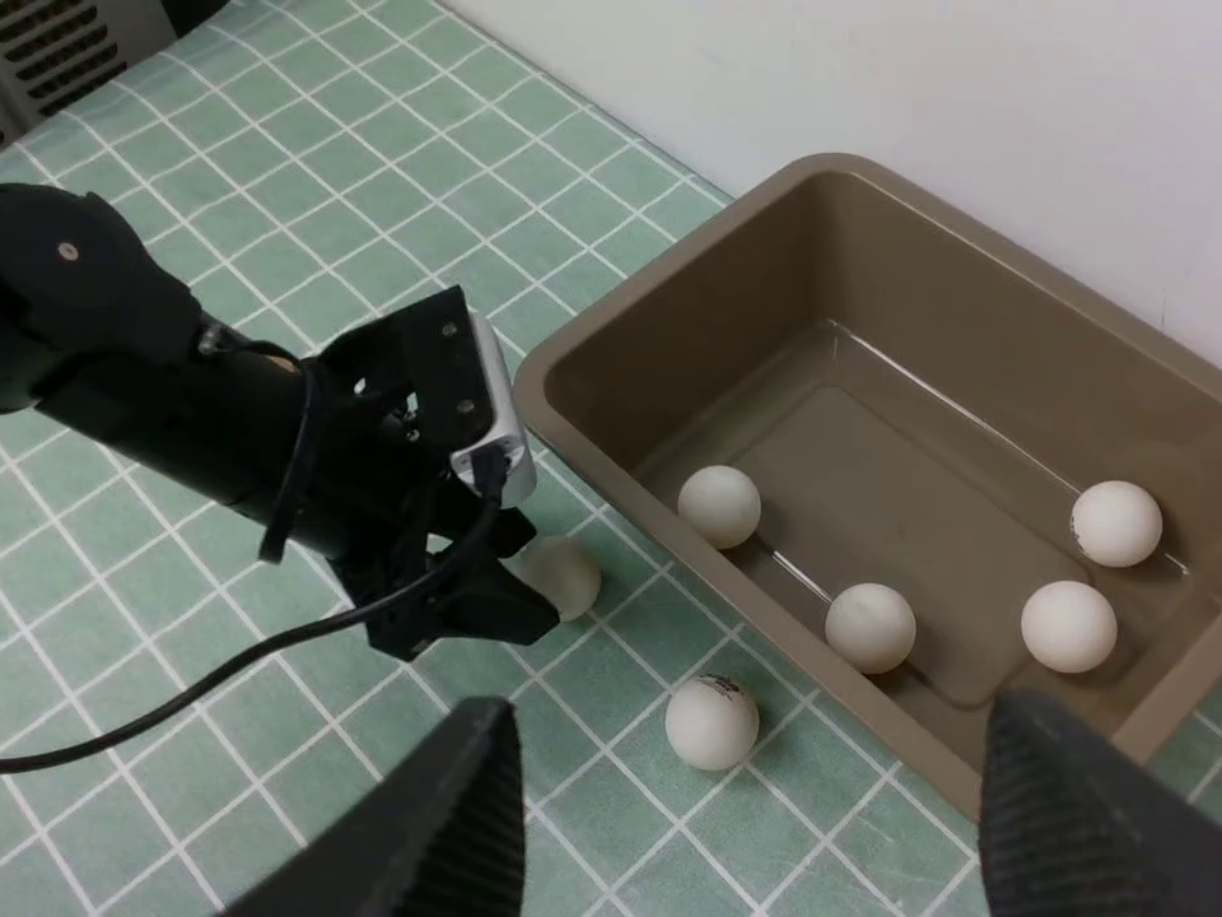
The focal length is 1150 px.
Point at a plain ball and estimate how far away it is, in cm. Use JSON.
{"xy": [871, 625], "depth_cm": 49.7}
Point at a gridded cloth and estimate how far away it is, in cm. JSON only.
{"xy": [345, 161], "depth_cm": 73.0}
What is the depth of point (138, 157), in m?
0.734
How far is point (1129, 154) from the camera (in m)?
0.477
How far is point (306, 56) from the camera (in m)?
0.787
